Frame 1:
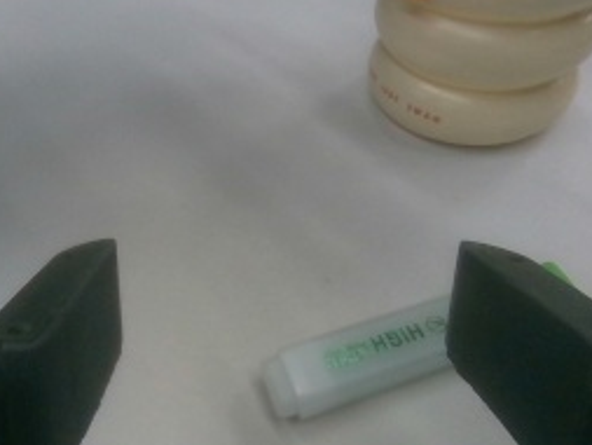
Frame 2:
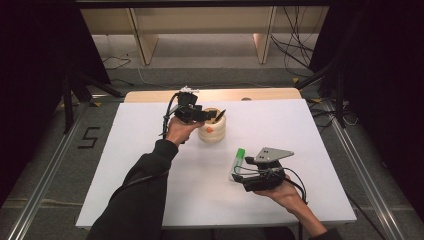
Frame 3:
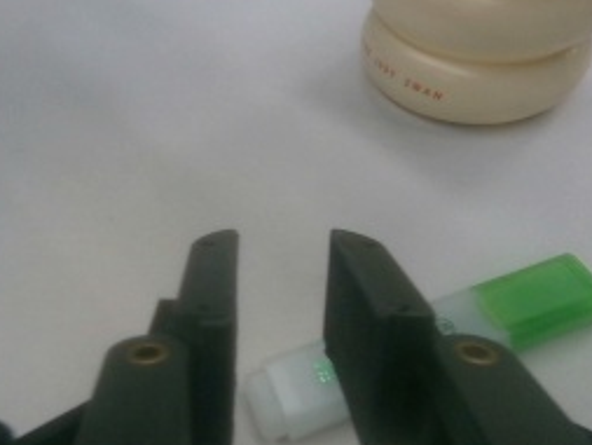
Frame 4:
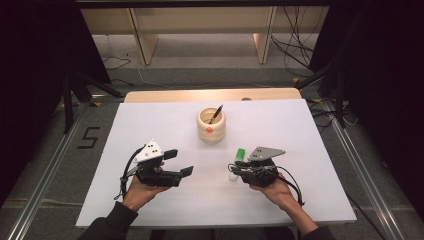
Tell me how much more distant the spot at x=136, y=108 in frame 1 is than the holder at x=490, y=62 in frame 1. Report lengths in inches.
About 2.6 in.
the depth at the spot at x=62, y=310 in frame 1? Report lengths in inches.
It's about 2.8 in away.
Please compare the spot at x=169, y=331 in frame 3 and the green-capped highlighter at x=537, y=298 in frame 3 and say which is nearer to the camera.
The spot at x=169, y=331 in frame 3 is closer to the camera.
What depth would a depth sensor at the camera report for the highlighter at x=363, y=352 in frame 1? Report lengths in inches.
7.0 in.
